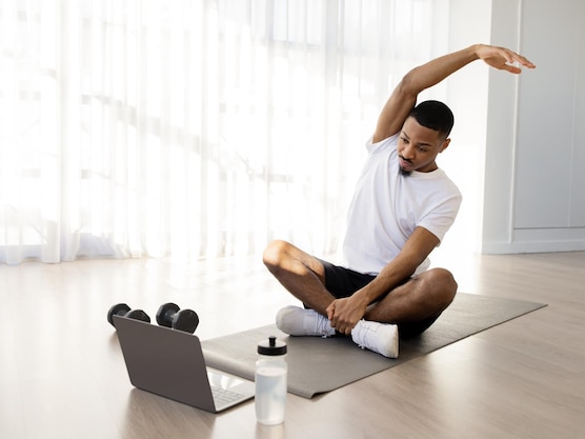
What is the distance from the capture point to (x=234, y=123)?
13.9 ft

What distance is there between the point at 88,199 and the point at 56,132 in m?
0.43

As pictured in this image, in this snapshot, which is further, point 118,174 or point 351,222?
point 118,174

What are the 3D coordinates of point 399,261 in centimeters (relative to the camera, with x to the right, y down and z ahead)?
(32, 12, 196)

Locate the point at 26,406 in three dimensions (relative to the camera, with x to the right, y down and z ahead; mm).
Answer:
(-595, 419, 1462)

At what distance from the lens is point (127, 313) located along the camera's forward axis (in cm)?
195

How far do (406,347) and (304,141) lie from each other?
2622 millimetres

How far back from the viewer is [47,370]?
68.6 inches

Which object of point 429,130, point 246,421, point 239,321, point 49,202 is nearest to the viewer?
point 246,421

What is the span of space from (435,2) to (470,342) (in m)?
3.53

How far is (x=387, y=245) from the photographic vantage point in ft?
6.89

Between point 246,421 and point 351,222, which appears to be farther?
point 351,222

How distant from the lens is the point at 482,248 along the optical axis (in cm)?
470

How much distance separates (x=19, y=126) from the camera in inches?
143

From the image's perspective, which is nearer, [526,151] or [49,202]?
[49,202]

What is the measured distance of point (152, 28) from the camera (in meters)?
3.95

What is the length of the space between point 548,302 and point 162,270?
6.36ft

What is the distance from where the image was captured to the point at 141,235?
158 inches

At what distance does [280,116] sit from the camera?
4.40 m

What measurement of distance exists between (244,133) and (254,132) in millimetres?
69

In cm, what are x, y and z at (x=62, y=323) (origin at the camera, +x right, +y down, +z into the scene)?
(-80, 36, 227)

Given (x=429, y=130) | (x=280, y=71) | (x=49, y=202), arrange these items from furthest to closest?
1. (x=280, y=71)
2. (x=49, y=202)
3. (x=429, y=130)

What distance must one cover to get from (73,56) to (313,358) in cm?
263
